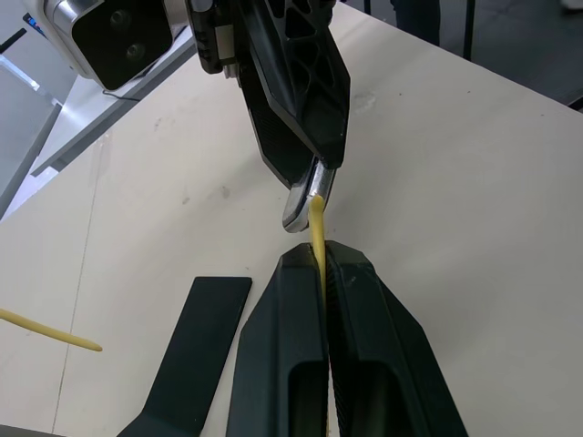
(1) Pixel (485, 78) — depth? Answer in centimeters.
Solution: 23.6 centimetres, roughly.
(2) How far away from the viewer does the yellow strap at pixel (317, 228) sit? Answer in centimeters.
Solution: I'd say 9.3 centimetres.
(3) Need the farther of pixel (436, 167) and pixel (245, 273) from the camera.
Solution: Pixel (245, 273), it's more distant.
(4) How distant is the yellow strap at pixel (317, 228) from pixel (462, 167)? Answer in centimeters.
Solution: It comes to 15.3 centimetres.
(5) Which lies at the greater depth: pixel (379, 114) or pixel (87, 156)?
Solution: That's pixel (87, 156).
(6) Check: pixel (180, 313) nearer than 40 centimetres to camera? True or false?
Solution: True
